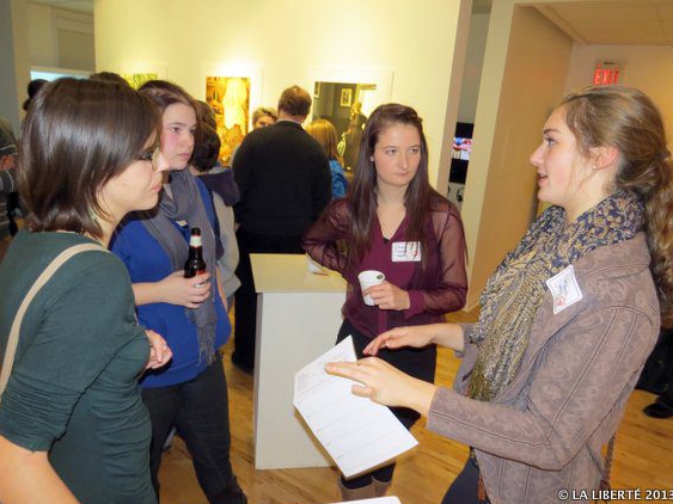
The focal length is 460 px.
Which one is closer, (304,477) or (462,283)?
(462,283)

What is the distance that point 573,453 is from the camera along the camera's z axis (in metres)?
0.85

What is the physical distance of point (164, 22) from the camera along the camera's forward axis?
6.04 metres

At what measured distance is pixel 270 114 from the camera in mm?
4205

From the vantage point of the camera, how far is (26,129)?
81 cm

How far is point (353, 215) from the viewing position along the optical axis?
182cm

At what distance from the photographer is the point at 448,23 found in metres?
3.78

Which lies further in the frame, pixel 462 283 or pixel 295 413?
pixel 295 413

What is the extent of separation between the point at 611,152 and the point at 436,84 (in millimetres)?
3228

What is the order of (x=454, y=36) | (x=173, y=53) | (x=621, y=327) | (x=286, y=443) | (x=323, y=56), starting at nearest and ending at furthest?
1. (x=621, y=327)
2. (x=286, y=443)
3. (x=454, y=36)
4. (x=323, y=56)
5. (x=173, y=53)

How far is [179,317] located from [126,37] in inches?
261

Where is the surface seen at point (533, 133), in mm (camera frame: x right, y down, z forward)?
(2332, -1407, 5415)

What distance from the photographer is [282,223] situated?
326 centimetres

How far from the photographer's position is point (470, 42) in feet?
23.9

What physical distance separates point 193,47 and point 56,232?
5798 mm

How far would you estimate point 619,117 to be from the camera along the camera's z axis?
93 cm

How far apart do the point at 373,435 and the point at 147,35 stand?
6831 mm

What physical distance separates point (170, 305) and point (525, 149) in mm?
4902

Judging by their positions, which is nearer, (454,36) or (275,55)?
(454,36)

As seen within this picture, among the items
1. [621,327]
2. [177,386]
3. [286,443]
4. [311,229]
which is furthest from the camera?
[286,443]

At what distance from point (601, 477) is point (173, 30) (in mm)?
6571

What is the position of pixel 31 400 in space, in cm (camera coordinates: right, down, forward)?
(-45, 22, 68)

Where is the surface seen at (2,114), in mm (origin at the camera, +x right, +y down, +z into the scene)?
(-3378, -1399, 4646)
